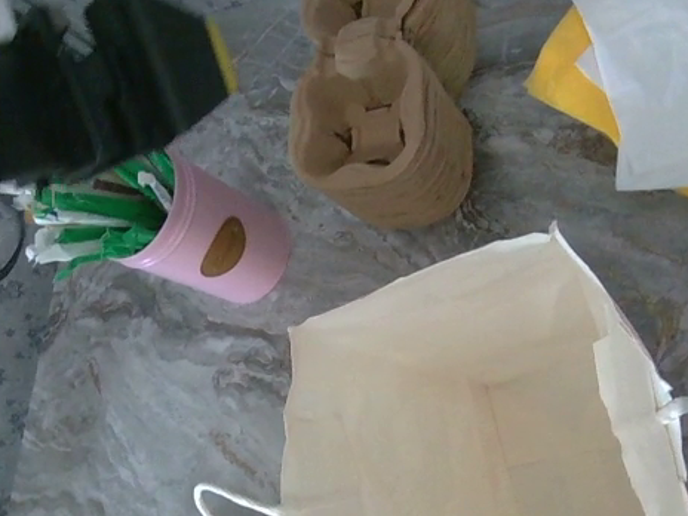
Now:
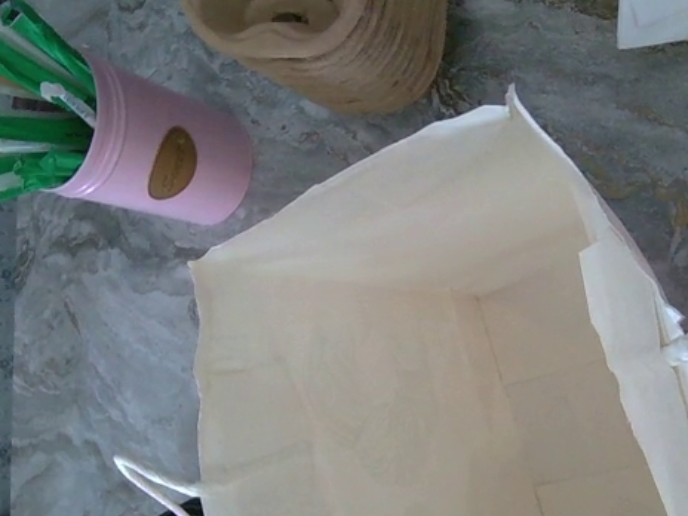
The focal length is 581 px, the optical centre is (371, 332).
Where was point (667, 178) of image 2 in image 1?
[655, 297]
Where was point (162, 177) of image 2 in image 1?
[214, 257]
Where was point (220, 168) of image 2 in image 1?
[262, 254]
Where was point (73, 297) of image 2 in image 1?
[99, 359]
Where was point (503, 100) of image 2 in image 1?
[517, 220]
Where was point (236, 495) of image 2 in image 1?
out of view
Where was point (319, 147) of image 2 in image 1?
[352, 245]
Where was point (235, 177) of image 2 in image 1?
[273, 263]
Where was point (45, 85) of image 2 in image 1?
[142, 174]
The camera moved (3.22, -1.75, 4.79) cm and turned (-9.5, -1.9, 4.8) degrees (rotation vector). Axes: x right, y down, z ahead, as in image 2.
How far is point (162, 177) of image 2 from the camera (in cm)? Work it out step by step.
Same point in image 1: (214, 257)
Lens distortion: small
Without the rotation = (214, 257) rotated by (9.5, 1.9, -4.8) degrees = (220, 170)
Disparity in x = 220 - 162 = 58 px
Pixels from centre = 220 - 371 = -151 px
Depth = (focal length * move right - pixels from centre * move ahead) / disparity = (581 * 3.22 - (-151) * 4.79) / 58 = (1870.82 - (-723.29)) / 58 = 2594.11 / 58 = 44.7 cm
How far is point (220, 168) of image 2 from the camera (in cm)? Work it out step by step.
Same point in image 1: (262, 254)
Lens distortion: small
Without the rotation = (262, 254) rotated by (9.5, 1.9, -4.8) degrees = (268, 163)
Disparity in x = 268 - 220 = 48 px
Pixels from centre = 268 - 371 = -103 px
Depth = (focal length * move right - pixels from centre * move ahead) / disparity = (581 * 3.22 - (-103) * 4.79) / 48 = (1870.82 - (-493.37)) / 48 = 2364.19 / 48 = 49.3 cm
